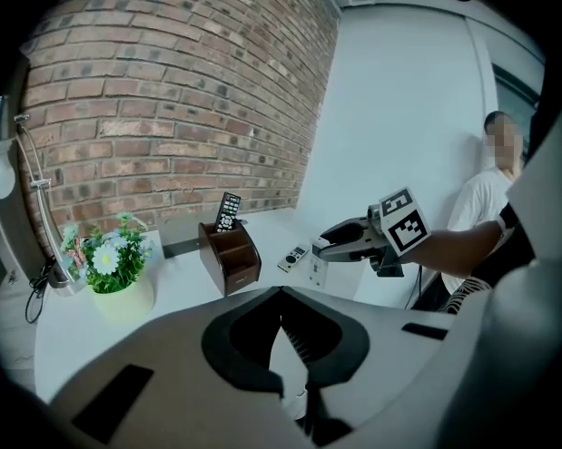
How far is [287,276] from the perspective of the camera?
39.0 cm

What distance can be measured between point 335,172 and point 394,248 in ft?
2.609

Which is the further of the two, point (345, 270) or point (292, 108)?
point (292, 108)

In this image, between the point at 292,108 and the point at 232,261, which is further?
the point at 292,108

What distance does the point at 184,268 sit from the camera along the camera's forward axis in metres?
0.313

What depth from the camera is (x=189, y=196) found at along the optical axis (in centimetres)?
45.8

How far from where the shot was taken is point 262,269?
0.391m

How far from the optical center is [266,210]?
83.9 cm

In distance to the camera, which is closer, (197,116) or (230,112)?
(197,116)

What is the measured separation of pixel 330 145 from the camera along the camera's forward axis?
32.23 inches

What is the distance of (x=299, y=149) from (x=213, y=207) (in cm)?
63.0

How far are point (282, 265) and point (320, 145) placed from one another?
0.856m

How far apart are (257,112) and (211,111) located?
0.697ft

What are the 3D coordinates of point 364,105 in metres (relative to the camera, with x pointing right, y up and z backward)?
(0.527, 0.741, -0.614)

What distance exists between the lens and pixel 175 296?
23.9 cm

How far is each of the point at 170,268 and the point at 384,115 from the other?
1211 millimetres

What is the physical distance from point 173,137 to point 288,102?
58.3cm

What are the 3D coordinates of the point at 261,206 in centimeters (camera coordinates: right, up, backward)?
(-11.1, 10.6, -78.9)

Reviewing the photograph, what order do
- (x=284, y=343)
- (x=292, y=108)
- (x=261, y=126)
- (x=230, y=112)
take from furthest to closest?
(x=292, y=108), (x=261, y=126), (x=230, y=112), (x=284, y=343)

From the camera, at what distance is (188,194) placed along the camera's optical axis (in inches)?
17.77

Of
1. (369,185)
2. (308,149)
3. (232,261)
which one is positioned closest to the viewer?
(232,261)

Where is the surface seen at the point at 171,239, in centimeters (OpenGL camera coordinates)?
(-31.0, -4.3, -32.6)

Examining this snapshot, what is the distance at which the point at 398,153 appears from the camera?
0.584 meters
